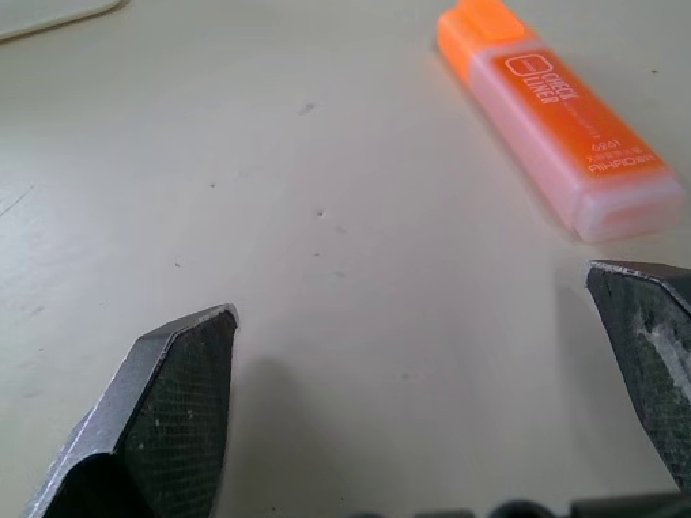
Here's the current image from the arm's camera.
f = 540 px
The orange highlighter — how wide is it in reality?
2.5 cm

Work out how far the orange highlighter is from the camera's viewpoint.
11.4 cm

